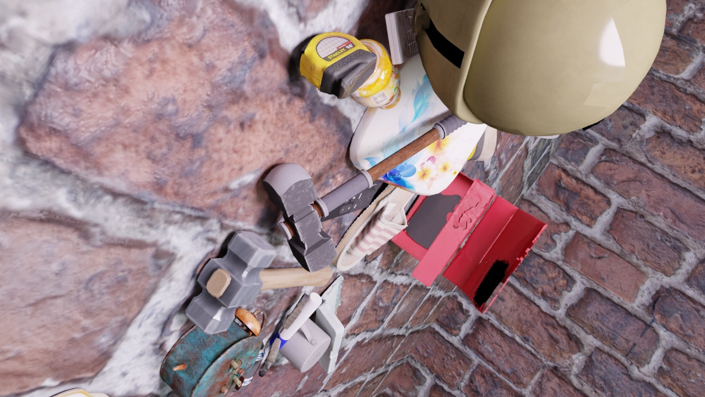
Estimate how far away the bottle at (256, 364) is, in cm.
77.1
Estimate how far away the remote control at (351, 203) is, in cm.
79.1
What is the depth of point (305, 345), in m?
0.867
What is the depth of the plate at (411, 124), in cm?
70.4
